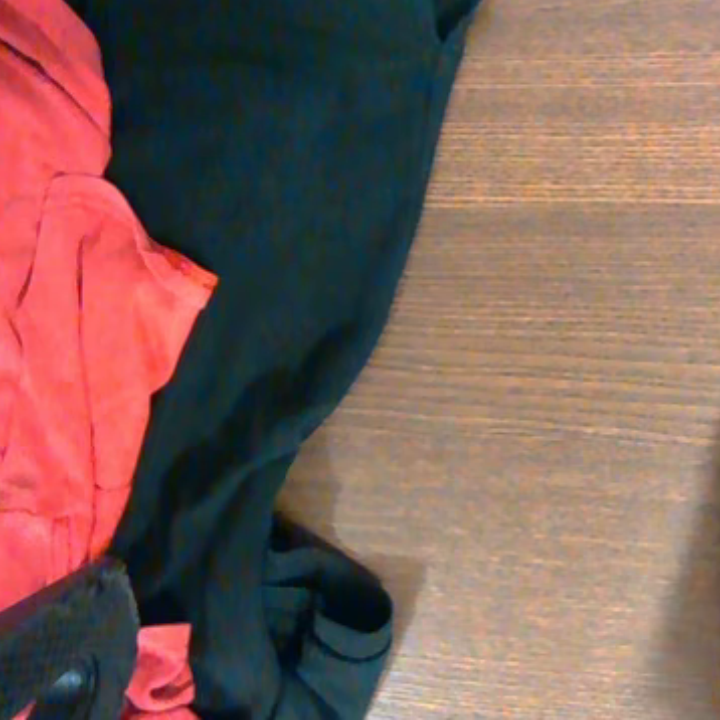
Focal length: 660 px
From the fingertips, the distance to the plain black garment at pixel <282, 89> comes to 26.5 centimetres.
